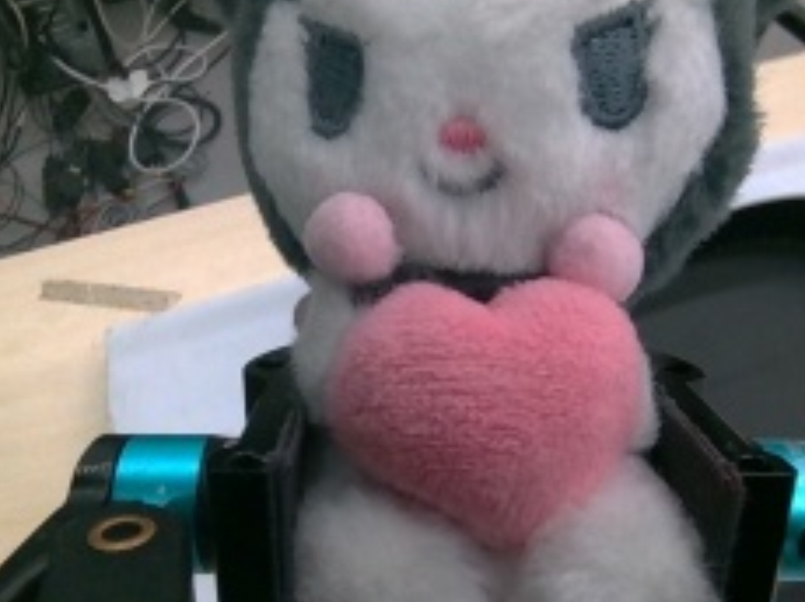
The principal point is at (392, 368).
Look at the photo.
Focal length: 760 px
[request] Give the 3D coordinates of the pink heart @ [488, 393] relative to the camera origin, in cm, with the axis convention x right, y down, z forward.
[reply] (0.7, 0.2, 5.7)
[request] Where in 3D space is the plush toy, relative to the camera? Use the camera axes x right, y down, z forward and give the answer in cm.
[reply] (0.9, -2.1, 6.3)
